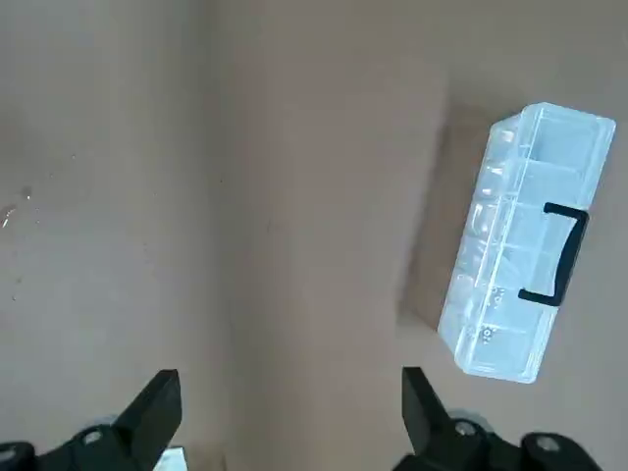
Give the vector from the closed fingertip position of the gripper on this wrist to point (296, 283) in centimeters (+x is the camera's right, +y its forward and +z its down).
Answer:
(-2.1, 44.8, 1.8)

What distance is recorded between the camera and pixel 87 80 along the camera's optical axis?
0.547m

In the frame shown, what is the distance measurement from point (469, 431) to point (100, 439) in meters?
0.093

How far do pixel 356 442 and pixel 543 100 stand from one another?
628 mm

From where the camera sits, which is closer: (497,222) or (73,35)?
(497,222)

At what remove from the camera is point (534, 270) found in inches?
19.72

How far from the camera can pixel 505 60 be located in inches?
21.93

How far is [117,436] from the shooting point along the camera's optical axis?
9.8 cm

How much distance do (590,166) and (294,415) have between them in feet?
1.872

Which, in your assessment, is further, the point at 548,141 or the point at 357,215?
the point at 357,215

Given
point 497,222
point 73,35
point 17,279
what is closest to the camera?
point 497,222

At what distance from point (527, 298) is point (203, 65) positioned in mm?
555

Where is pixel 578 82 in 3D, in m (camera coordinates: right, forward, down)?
(0.394, 0.565, -0.231)

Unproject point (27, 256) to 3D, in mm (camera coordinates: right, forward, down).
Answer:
(-446, 585, 30)

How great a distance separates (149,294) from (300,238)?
256 millimetres

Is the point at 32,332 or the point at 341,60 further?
the point at 32,332

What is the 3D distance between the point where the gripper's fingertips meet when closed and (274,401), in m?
0.532

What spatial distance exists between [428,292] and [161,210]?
17.27 inches

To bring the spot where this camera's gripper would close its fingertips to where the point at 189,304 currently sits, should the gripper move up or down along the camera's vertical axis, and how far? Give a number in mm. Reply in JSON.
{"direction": "down", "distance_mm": 53}

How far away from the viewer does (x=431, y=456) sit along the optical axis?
0.084 m

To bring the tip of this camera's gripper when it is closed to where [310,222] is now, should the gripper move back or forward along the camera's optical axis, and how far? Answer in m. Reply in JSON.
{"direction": "forward", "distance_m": 0.433}

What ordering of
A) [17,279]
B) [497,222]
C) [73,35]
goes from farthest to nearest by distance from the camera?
1. [17,279]
2. [73,35]
3. [497,222]

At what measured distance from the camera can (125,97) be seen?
0.552 metres

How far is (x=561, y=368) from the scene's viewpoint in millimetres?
640

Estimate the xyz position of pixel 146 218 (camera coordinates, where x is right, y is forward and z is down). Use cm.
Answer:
(-25.9, 58.1, -2.9)

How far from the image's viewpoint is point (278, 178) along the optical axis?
576 mm

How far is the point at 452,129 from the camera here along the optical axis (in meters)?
0.571
